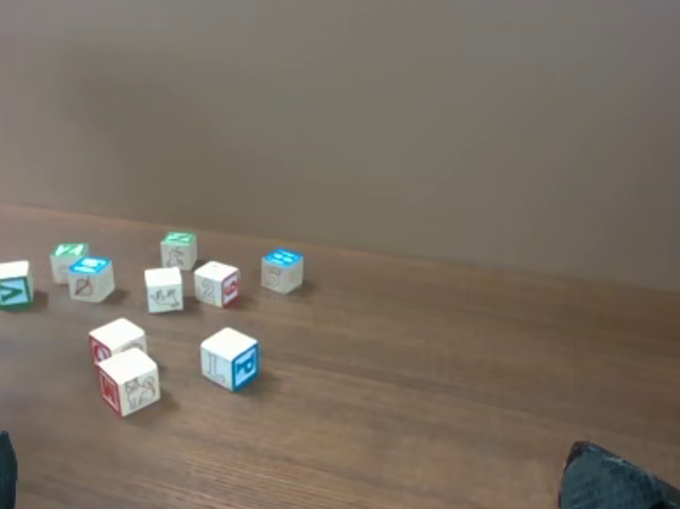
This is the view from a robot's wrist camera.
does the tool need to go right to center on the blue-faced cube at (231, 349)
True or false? false
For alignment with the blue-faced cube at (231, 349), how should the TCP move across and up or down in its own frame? left by 4.3 centimeters, then down by 15.1 centimeters
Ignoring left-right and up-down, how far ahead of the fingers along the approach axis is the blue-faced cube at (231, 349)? 26.5 centimeters
